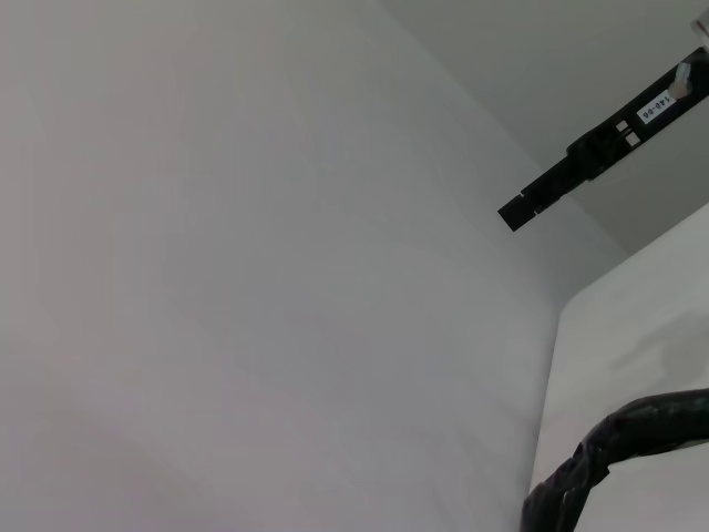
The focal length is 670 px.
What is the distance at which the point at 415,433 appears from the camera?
1.631 ft

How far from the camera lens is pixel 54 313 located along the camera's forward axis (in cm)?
36.3

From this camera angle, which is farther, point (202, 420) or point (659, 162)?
point (659, 162)

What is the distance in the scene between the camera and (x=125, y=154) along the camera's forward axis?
0.45 m

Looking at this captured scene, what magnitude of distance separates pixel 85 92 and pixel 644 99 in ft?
1.14

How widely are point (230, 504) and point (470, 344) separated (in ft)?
0.97

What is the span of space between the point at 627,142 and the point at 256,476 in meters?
0.28

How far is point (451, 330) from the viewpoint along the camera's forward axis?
596 mm

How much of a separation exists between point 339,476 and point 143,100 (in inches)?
11.65

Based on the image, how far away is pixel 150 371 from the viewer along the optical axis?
383 millimetres

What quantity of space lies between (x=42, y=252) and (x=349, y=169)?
1.009 feet

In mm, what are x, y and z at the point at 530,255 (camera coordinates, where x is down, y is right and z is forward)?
(-15, 208, 769)

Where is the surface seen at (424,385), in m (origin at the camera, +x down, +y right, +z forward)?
(0.092, 0.061, 0.533)

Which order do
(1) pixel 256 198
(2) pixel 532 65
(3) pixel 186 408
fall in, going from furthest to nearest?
(2) pixel 532 65, (1) pixel 256 198, (3) pixel 186 408

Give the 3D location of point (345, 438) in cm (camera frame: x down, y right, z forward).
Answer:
(11.3, -0.1, 45.2)

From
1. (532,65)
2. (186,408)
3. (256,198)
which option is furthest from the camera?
(532,65)

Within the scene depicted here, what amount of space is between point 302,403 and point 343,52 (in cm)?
43.0

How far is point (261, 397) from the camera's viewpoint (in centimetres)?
42.5

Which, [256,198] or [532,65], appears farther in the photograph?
[532,65]

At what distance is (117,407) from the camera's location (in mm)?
359

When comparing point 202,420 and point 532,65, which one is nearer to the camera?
point 202,420

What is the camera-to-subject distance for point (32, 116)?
41.8 cm

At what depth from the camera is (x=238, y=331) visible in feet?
1.44
